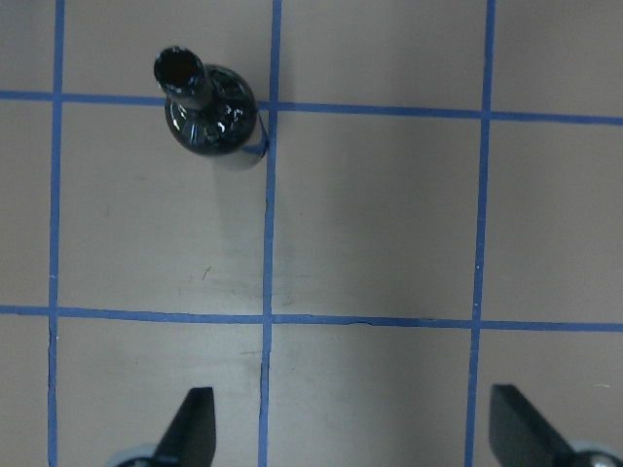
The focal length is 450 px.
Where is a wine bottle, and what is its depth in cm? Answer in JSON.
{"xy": [206, 111], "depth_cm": 31.5}
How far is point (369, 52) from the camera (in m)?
0.51
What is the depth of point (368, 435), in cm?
52.5
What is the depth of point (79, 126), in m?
0.50
